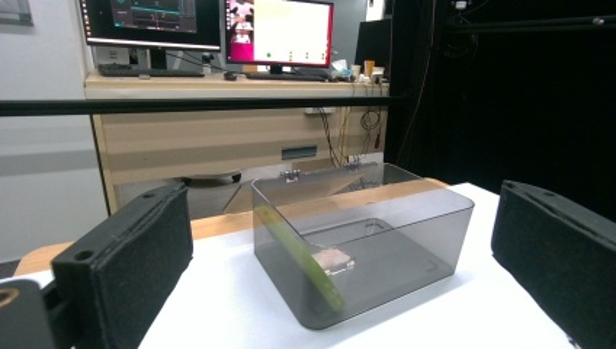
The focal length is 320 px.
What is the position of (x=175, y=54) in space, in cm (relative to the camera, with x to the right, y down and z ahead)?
(-75.9, -67.9, 177.9)

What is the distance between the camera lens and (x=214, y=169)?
151.2 centimetres

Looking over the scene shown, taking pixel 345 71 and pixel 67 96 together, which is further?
pixel 345 71

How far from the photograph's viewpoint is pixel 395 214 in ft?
1.624

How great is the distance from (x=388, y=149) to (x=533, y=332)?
1.383 m

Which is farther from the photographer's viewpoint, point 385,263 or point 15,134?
point 15,134

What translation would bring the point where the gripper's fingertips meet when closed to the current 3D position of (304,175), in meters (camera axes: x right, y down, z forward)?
(-0.016, -0.006, 0.326)

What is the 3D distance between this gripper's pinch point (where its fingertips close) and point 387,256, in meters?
0.226

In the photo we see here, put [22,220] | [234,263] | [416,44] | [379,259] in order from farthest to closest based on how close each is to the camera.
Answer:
[416,44] → [22,220] → [234,263] → [379,259]

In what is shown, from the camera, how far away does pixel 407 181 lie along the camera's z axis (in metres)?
0.462

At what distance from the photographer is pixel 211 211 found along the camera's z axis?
1814 millimetres

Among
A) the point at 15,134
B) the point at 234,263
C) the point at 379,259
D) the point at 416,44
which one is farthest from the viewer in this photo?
the point at 416,44

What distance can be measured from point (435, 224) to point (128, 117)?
50.46 inches

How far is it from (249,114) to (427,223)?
1.261 m

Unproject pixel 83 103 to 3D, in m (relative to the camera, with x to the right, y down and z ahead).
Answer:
(-0.652, -0.203, 0.904)

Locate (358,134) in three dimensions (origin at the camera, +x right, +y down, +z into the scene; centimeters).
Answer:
(28.6, -23.1, 183.5)

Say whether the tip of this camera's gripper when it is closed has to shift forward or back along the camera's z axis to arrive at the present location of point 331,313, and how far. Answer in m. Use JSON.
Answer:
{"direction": "forward", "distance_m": 0.194}

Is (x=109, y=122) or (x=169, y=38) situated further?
(x=169, y=38)

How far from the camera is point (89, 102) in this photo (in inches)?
35.93

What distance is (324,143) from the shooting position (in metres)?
1.747

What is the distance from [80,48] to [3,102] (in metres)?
0.447

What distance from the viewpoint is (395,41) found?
4.628 ft

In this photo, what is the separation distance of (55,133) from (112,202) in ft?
1.134

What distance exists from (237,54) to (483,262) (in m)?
1.631

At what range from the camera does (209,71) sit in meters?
1.877

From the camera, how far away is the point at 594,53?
1035 millimetres

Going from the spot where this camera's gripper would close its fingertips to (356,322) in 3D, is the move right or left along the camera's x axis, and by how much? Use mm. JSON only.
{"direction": "right", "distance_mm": 39}
